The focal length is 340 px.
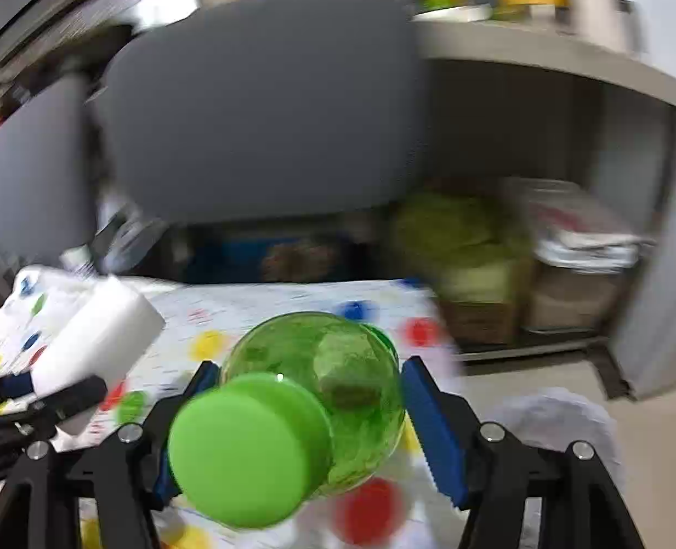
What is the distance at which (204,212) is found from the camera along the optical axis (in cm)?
38.9

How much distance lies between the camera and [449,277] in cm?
63.2

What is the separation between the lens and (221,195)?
0.374 m

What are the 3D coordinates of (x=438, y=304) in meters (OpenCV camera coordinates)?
(0.201, 0.059, 0.653)

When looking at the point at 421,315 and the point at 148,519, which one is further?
the point at 421,315

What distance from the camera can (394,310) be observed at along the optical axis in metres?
0.344

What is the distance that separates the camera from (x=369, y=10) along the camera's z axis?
266mm

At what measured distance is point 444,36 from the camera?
324mm

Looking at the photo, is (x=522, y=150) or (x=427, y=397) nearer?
(x=427, y=397)

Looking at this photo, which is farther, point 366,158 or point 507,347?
point 507,347

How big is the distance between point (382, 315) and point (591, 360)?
2.611ft

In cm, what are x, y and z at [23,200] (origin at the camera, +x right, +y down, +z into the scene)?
(-52.7, -13.3, 37.6)

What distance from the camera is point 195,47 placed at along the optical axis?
296 mm

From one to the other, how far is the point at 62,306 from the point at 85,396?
0.424m

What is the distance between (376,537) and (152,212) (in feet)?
1.410

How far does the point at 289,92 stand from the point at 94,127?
0.984 feet

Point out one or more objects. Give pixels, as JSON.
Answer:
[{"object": "green plastic tea bottle", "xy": [310, 407]}]

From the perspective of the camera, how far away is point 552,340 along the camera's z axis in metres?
0.685
